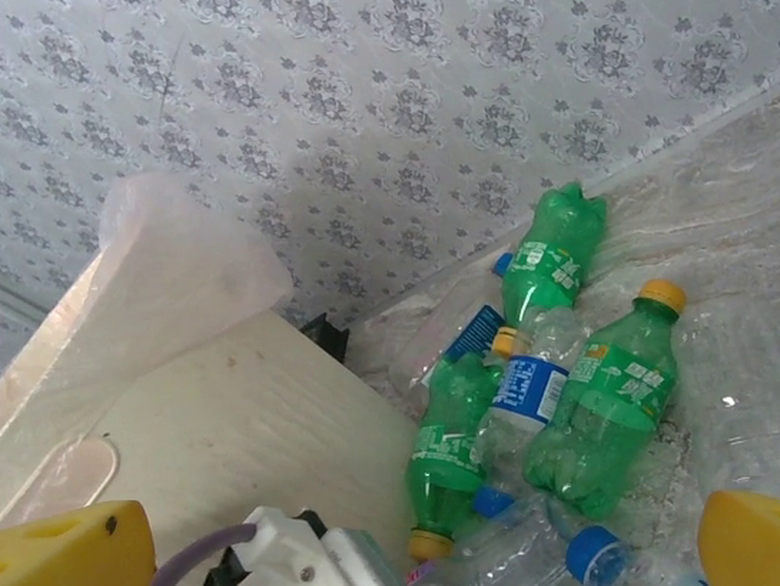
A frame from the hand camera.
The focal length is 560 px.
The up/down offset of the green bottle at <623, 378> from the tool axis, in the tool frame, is 108 mm down.
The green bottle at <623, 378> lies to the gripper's right.
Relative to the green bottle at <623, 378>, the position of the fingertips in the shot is lower.
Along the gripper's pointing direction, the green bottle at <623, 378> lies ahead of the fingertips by 217 mm.
